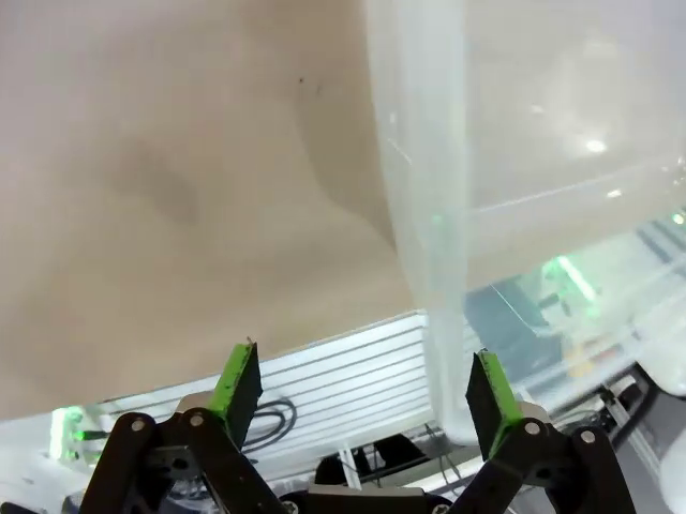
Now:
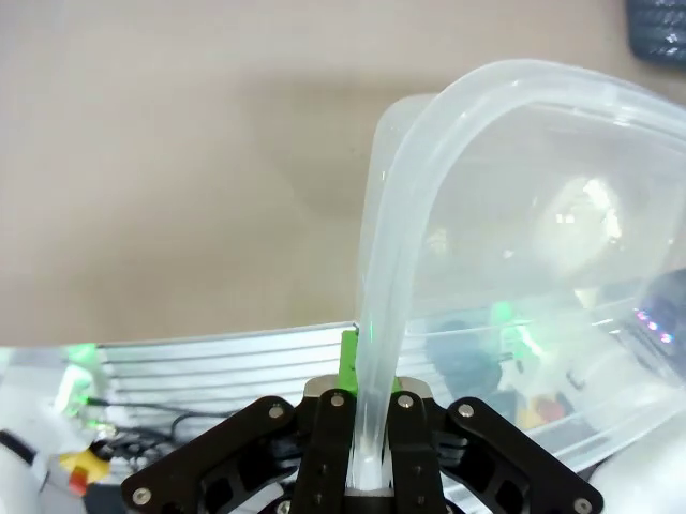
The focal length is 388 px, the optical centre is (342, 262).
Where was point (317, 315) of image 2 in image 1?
[306, 330]
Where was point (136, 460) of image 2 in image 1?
hidden
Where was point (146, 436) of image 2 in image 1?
hidden
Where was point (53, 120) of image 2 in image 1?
out of view
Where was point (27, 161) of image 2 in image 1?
out of view
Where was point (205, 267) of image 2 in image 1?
[126, 307]
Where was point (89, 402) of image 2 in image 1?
[86, 436]
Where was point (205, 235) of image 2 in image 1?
[107, 266]
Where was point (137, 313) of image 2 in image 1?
[73, 373]
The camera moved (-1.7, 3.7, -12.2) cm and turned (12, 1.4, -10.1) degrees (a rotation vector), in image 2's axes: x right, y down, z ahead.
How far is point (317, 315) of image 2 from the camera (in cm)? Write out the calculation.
In image 1: (306, 330)
Lens distortion: small
With the camera's turn undone = (306, 330) rotated by (-12, -1.4, 10.1) degrees = (274, 409)
Parallax in y = 409 − 315 = 94 px
Pixels from centre = 409 − 262 = 147 px
Depth = (focal length × move down − pixels from centre × move ahead) / parallax = (388 × 3.7 − 147 × (-12.2)) / 94 = (1435.6 − (-1793.4)) / 94 = 3229 / 94 = 34.4 cm
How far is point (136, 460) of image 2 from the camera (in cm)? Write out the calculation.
In image 1: hidden, so can't triangulate
Estimated depth ≈ 56.2 cm
